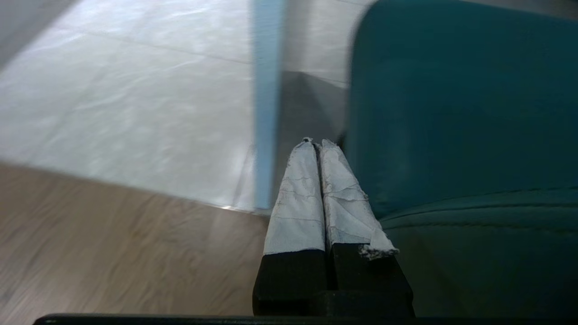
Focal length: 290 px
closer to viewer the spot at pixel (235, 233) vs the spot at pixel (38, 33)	the spot at pixel (235, 233)
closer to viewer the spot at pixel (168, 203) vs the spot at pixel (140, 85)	the spot at pixel (168, 203)
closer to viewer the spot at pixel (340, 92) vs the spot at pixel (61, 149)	the spot at pixel (61, 149)
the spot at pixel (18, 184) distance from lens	32.6 in
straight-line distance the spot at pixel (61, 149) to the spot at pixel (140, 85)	13.2 in
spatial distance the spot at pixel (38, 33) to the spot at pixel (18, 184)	27.6 in
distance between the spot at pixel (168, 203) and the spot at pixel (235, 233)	8.4 in
